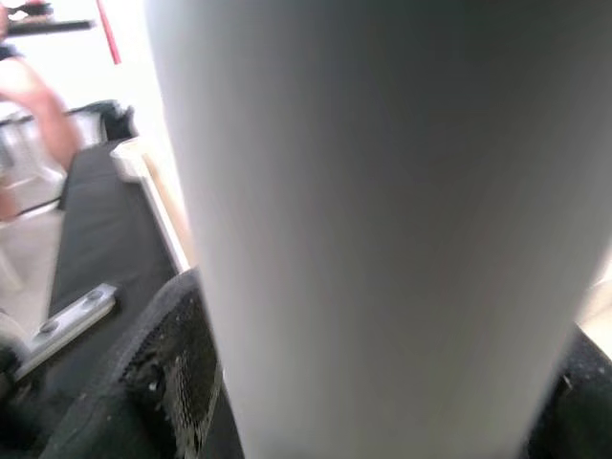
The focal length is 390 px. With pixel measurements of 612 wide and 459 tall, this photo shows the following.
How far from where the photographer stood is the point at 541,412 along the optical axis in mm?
65

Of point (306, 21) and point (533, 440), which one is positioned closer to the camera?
point (306, 21)

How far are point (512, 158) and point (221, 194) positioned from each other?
0.038 metres

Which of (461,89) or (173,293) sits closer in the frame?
(461,89)

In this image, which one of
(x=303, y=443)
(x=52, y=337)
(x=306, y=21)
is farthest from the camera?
(x=52, y=337)

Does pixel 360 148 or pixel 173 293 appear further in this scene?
pixel 173 293

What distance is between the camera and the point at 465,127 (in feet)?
0.146

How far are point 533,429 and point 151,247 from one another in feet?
1.334

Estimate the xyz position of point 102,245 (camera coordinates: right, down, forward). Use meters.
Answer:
(-0.226, 0.027, 0.428)

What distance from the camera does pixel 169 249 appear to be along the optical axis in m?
0.413

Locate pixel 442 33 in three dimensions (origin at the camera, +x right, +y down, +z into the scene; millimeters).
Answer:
(14, -20, 41)

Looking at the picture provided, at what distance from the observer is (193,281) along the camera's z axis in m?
0.076

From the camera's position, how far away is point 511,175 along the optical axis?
0.153ft

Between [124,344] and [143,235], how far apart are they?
40.2 cm

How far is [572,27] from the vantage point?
1.61 inches

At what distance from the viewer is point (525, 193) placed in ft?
0.156

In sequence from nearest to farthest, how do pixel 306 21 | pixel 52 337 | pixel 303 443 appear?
pixel 306 21 < pixel 303 443 < pixel 52 337

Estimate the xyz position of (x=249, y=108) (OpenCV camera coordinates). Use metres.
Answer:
(-0.007, -0.014, 0.049)

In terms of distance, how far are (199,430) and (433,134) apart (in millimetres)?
66

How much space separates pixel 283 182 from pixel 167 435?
0.047 m

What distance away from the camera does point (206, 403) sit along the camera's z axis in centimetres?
7.4

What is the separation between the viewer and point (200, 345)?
2.84 inches

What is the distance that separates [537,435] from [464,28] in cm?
6.8
